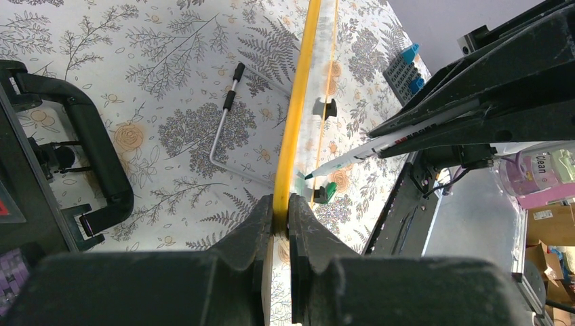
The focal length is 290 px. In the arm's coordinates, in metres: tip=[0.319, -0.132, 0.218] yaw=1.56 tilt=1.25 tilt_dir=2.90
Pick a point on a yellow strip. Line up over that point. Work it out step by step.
Yellow strip: at (284, 172)
Where the gripper would land: (176, 231)
Offset right in the picture ≈ -0.018 m (measured in the arm's xy plane; from this camera angle, the point appears right of the landing spot)
Offset up in the picture ≈ 0.007 m
Picture right, in the arm's axes = (cos(yaw), sin(yaw)) = (cos(1.56), sin(1.56)) = (0.011, 1.000)
Picture up, in the arm's axes = (-sin(yaw), cos(yaw)) = (-1.000, 0.011)
Move = offset right * picture right + offset up * picture up = -0.018 * (0.011, 1.000) + 0.007 * (-1.000, 0.011) = (-0.007, -0.018) m
Target = tip + move = (0.319, -0.132) + (-0.007, -0.018) = (0.312, -0.150) m
Length of the move = sqrt((-0.007)^2 + (-0.018)^2) = 0.019 m
Already lined up (within 0.02 m)? 0.019 < 0.02, so yes
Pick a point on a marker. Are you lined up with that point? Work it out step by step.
Marker: at (388, 140)
Where the gripper would land: (176, 231)
Offset right in the picture ≈ 0.079 m
Offset up in the picture ≈ 0.051 m
Picture right, in the arm's axes = (cos(yaw), sin(yaw)) = (cos(1.56), sin(1.56)) = (0.011, 1.000)
Picture up, in the arm's axes = (-sin(yaw), cos(yaw)) = (-1.000, 0.011)
Move = offset right * picture right + offset up * picture up = 0.079 * (0.011, 1.000) + 0.051 * (-1.000, 0.011) = (-0.050, 0.080) m
Target = tip + move = (0.319, -0.132) + (-0.050, 0.080) = (0.269, -0.052) m
Length of the move = sqrt((-0.050)^2 + 0.080^2) = 0.094 m
Lined up (within 0.02 m)? 0.094 >= 0.02, so no
